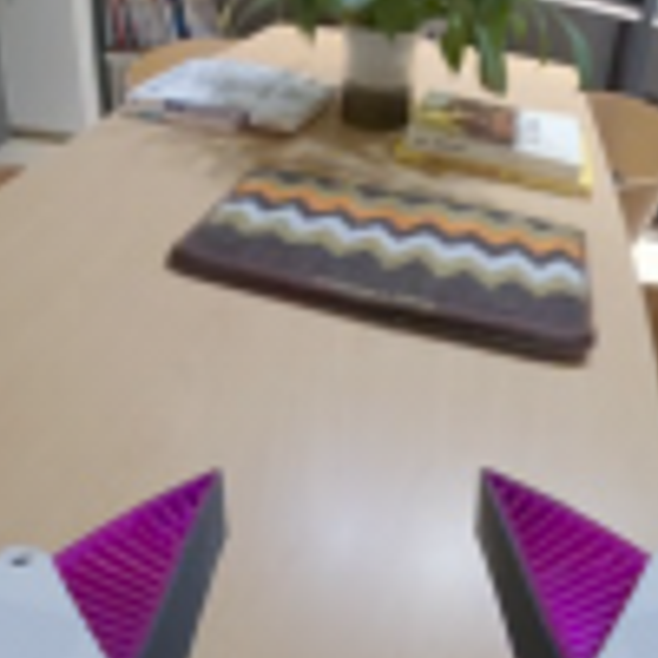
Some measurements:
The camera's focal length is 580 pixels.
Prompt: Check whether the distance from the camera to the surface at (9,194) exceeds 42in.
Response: No

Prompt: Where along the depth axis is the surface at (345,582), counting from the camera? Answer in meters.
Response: 0.282

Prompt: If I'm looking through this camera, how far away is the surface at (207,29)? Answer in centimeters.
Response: 213.7

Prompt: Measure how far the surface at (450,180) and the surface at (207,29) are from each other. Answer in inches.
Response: 78.3

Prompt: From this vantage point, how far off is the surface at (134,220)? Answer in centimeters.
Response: 52.6

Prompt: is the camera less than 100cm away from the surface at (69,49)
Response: No

